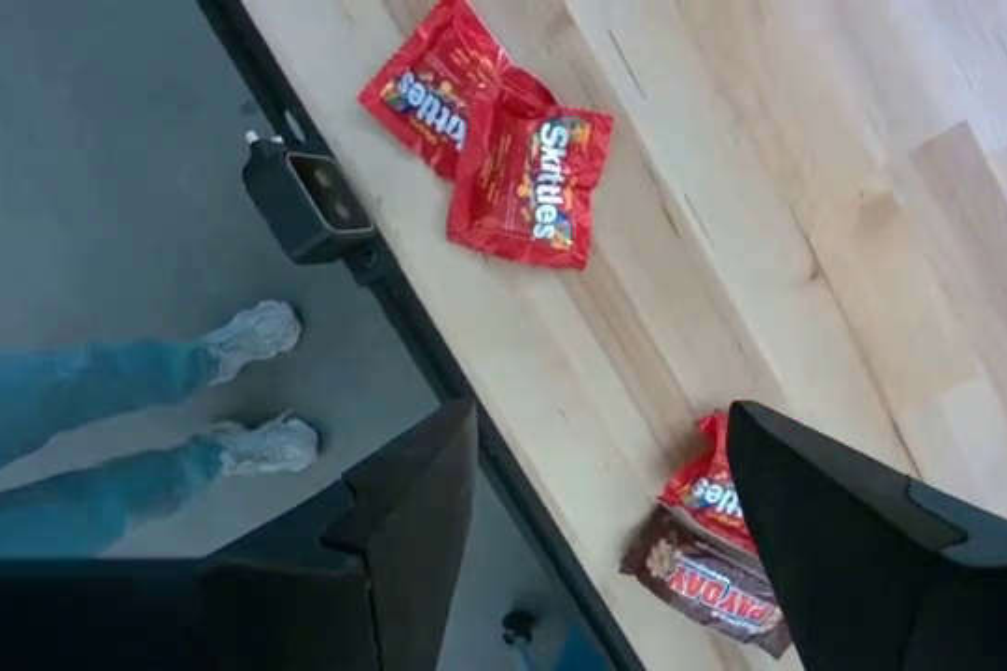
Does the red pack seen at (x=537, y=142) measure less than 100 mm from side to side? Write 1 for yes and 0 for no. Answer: 1
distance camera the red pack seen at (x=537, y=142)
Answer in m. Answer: Around 0.287 m
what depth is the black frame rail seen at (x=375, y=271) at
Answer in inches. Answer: Around 12.6 in
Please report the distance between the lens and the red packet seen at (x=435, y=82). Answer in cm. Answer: Around 29.5 cm
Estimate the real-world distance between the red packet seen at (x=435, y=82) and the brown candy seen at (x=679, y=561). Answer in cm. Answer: Around 26.8 cm
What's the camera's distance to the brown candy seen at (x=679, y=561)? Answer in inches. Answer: Around 12.1 in
